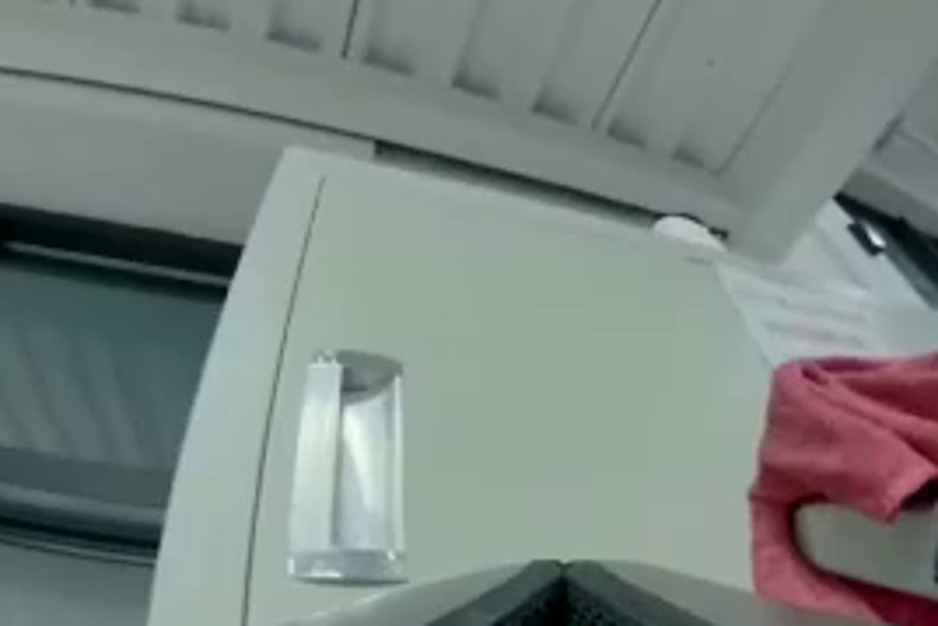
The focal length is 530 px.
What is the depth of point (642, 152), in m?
1.547
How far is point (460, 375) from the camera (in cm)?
25.7
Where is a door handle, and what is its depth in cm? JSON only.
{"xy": [351, 466], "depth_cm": 20.1}
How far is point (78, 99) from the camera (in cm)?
88.6
